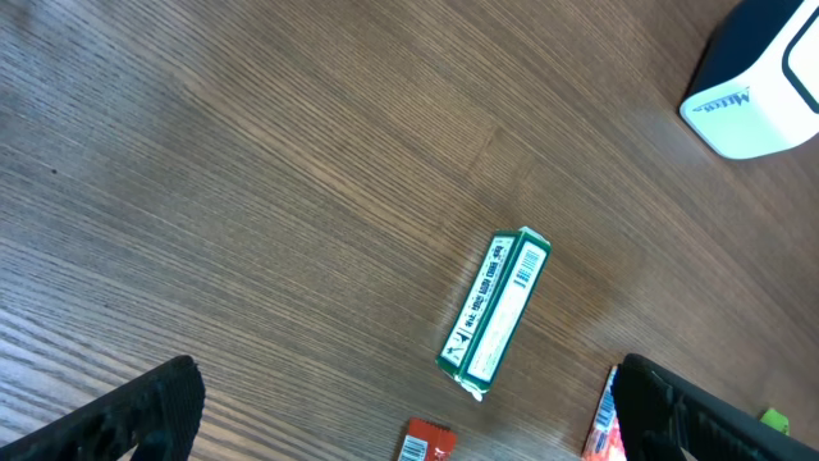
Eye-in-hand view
- With the white barcode scanner as reference, answer right or left: where is the green box at (474, 351) in the image? Answer in JSON.
- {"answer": "left"}
- Is the green box at (474, 351) broader than 3.1 inches? Answer in JSON.
- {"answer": false}
- To head to the white barcode scanner, should the green box at (474, 351) move down or up in the image? Answer in JSON.
- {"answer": "up"}
